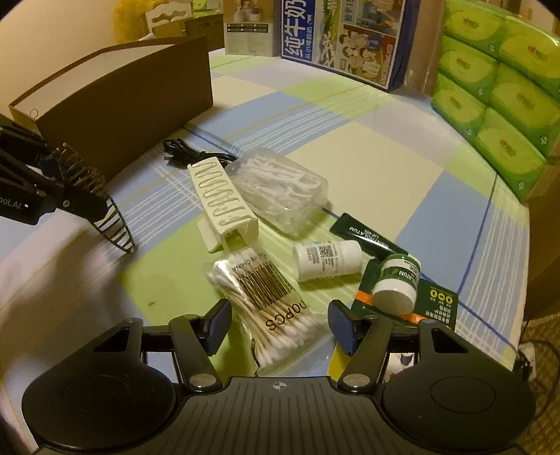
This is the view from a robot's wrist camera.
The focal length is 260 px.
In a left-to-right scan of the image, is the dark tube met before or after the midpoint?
after
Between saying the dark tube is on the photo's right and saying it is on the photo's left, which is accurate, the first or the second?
the first
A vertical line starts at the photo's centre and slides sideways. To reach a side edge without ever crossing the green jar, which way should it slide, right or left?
left
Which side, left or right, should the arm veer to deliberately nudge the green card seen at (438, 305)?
right
